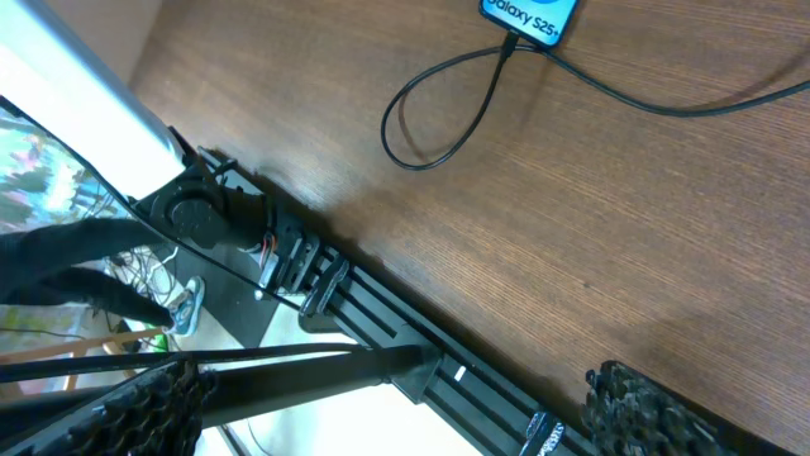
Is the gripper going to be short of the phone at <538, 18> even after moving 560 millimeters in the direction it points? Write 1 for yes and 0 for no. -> 0
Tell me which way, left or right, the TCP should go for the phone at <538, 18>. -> right
